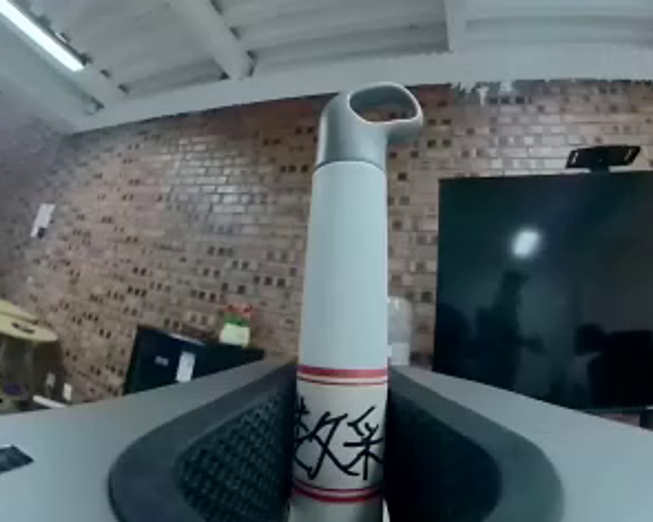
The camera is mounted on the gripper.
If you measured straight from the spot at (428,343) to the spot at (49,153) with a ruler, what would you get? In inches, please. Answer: Roughly 163.7 in.
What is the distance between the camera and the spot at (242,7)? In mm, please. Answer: Roughly 1787 mm.
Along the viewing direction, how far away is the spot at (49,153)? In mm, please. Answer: Roughly 3046 mm.
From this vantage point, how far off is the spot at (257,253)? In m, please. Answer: Roughly 1.790 m.
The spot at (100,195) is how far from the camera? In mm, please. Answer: Roughly 2444 mm.
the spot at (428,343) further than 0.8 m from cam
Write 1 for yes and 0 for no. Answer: 1
